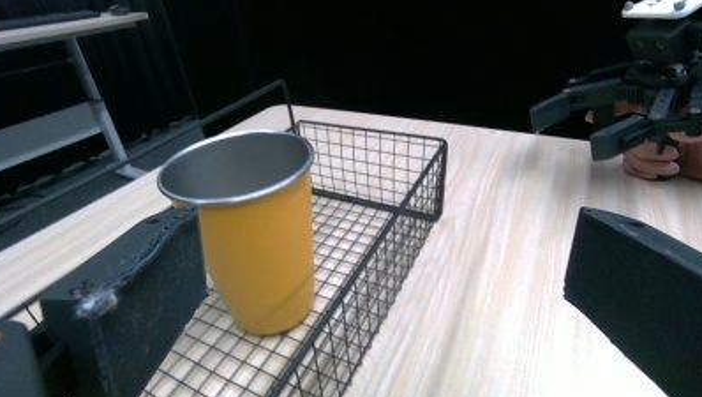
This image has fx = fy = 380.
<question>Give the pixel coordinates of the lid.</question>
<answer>not in the image</answer>
